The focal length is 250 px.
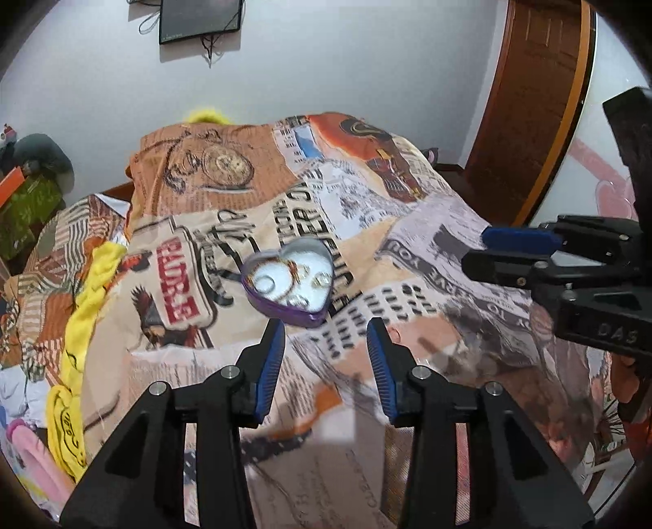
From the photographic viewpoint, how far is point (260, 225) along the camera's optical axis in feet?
1.07

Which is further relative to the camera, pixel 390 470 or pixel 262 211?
pixel 262 211

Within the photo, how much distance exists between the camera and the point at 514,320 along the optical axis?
0.21 meters

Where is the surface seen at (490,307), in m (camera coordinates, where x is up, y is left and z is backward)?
(-0.050, -0.180, -0.231)

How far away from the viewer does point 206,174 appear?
0.46m

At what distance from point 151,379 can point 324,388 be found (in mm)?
166

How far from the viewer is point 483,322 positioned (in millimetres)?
207

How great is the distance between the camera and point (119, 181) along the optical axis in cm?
102.3

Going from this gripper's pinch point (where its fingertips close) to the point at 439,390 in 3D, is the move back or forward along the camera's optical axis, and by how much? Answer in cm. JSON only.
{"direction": "back", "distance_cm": 6.6}

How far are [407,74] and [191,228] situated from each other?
5.234 feet

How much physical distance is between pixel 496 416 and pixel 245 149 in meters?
0.67

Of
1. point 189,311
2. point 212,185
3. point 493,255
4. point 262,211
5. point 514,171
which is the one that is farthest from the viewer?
point 514,171

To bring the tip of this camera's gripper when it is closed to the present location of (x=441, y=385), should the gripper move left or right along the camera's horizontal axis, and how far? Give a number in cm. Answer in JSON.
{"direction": "right", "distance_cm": 3.7}

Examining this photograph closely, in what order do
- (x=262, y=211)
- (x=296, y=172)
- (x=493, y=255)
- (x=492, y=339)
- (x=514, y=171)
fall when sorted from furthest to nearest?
(x=514, y=171), (x=296, y=172), (x=262, y=211), (x=492, y=339), (x=493, y=255)

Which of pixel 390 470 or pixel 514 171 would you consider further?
pixel 514 171

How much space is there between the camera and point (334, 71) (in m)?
1.10

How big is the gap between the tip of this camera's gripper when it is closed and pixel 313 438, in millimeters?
102

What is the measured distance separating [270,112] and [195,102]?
422mm

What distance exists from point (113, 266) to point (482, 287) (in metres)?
0.58

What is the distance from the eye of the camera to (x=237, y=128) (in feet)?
2.04

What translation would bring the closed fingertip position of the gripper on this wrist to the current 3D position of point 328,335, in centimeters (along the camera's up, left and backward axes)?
(-3.7, -0.2, -10.5)

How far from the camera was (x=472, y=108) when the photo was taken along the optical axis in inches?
60.60

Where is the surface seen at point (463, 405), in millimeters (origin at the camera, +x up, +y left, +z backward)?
(-42, -40, -57)

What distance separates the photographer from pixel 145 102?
815 mm

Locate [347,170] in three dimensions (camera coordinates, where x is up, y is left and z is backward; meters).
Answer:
(0.183, -0.041, -0.477)

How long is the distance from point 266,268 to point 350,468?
21.1 cm

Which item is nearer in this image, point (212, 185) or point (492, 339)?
point (492, 339)
